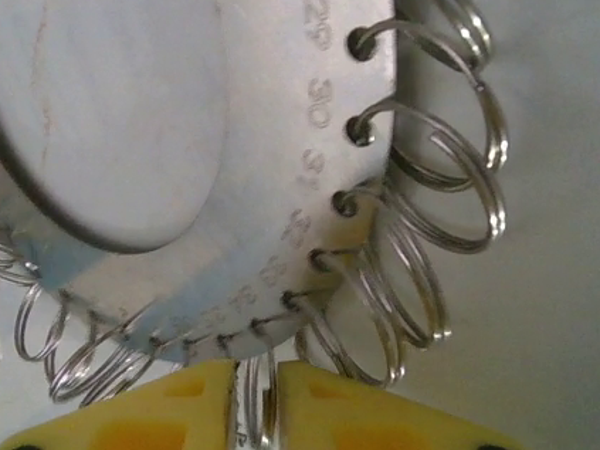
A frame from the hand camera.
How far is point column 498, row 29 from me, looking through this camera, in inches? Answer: Roughly 2.6 in from the viewpoint.
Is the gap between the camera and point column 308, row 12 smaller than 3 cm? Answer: no
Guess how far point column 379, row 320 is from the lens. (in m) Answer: Roughly 0.088 m.
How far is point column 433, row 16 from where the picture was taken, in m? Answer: Point column 433, row 16 sits about 0.070 m away.
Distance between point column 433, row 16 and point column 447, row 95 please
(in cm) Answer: About 1.0 cm.
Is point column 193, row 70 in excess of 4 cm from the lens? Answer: yes
